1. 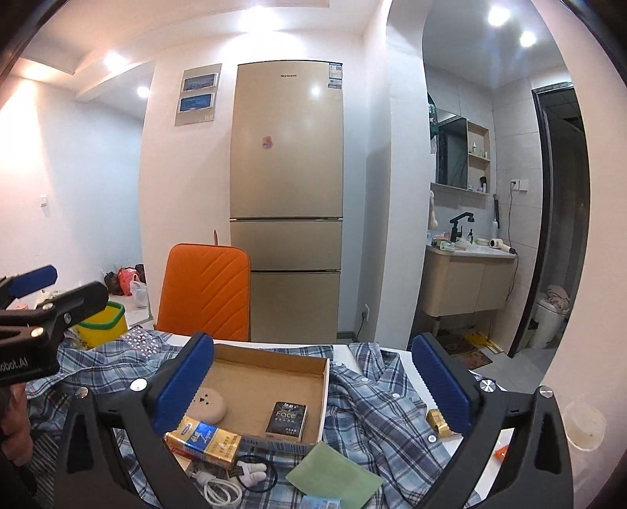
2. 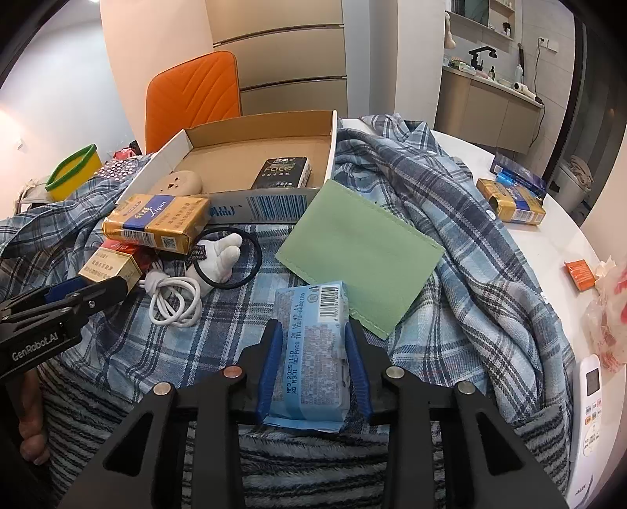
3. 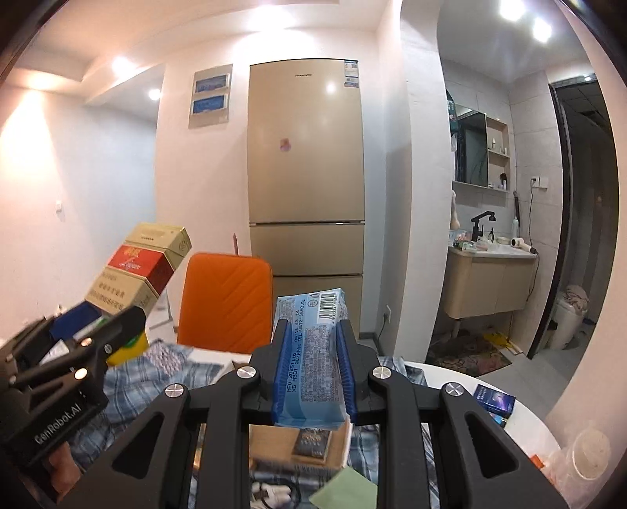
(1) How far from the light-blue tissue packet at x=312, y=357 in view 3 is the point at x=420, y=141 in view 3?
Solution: Straight line: 1.24 meters.
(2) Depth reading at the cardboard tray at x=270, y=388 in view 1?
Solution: It's about 0.37 meters away.
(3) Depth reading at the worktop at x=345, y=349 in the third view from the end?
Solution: Approximately 0.52 meters.
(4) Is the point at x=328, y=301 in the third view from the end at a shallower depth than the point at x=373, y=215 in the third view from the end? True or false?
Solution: True.
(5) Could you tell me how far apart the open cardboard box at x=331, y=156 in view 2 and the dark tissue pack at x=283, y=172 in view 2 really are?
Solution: Around 0.05 meters.
